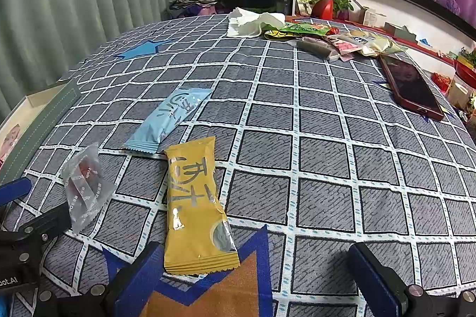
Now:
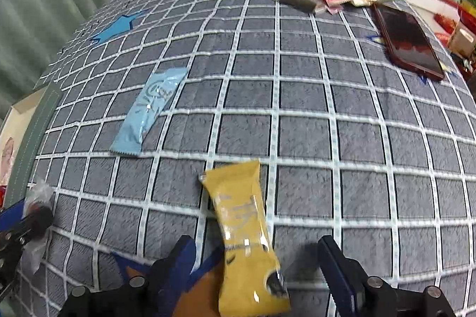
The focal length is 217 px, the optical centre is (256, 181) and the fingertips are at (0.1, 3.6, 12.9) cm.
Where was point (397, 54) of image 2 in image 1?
[401, 96]
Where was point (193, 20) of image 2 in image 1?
[218, 52]
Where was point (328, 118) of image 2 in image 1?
[345, 143]
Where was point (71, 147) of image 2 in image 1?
[80, 142]
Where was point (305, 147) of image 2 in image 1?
[325, 165]
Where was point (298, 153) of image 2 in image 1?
[318, 169]
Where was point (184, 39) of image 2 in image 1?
[209, 67]
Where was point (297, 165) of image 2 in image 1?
[319, 179]
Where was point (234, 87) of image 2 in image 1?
[257, 110]
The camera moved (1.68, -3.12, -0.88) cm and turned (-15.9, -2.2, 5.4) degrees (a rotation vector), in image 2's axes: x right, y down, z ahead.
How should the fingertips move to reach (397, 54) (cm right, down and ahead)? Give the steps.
Match in image 1: (401, 96)
Lens distortion: too large to triangulate
Depth by eye: about 16.2 cm
Right of the camera: about 14.7 cm
Down from the camera: about -13.3 cm
From the fingertips = (right, down, depth) - fingertips = (14.7, -13.3, 16.2) - (0.1, 3.6, 12.9) = (14.6, -16.9, 3.3) cm
If I closed now, would that point be between the fingertips? no
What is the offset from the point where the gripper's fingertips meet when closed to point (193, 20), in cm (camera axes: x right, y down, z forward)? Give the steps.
Match in image 1: (218, 52)
Lens distortion: too large to triangulate
Depth by eye: about 21.1 cm
Right of the camera: about -8.0 cm
Down from the camera: about -20.6 cm
From the fingertips = (right, down, depth) - fingertips = (-8.0, -20.6, 21.1) - (0.1, 3.6, 12.9) = (-8.1, -24.2, 8.2) cm
If I closed now, would that point be between the fingertips? no
